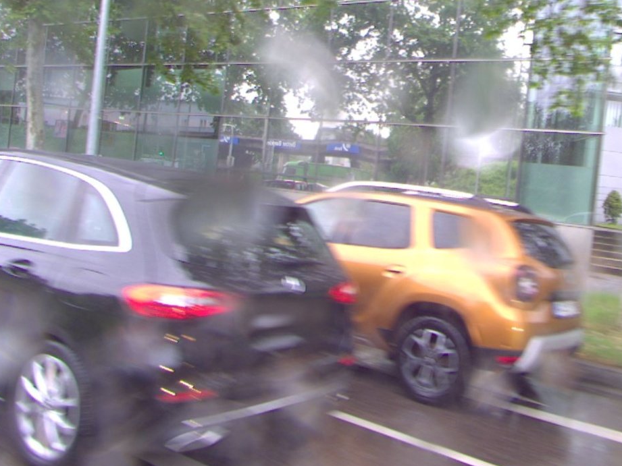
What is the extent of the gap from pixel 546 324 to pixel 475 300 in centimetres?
61

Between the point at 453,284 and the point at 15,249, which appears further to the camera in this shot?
the point at 453,284

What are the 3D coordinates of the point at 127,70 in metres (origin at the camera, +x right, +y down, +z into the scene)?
(-9.37, -8.20, 36.67)

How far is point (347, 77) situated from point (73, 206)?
27877mm

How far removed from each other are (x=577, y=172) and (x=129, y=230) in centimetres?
1614

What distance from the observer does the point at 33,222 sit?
4.43 metres

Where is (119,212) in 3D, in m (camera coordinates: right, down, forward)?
(-0.94, -0.10, 3.55)

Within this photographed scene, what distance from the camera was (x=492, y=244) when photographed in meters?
5.12

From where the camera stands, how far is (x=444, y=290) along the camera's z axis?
203 inches

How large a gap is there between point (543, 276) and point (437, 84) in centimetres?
2749

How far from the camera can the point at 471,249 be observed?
521 cm

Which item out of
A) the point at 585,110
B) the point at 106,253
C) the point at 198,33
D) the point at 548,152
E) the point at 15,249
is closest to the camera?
the point at 106,253

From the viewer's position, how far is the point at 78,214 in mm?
3816

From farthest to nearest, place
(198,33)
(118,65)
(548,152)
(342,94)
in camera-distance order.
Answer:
(118,65)
(342,94)
(548,152)
(198,33)

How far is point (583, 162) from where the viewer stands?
17219 millimetres

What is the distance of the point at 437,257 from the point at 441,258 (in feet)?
0.11

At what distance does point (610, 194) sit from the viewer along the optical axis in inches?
1261

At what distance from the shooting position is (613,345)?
7436 mm

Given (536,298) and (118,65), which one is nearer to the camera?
(536,298)

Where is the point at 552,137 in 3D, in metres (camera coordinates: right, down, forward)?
(6.77, -2.59, 17.89)

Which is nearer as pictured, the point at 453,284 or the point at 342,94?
the point at 453,284

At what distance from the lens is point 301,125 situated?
79.3ft

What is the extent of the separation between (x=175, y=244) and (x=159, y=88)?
37.4 meters
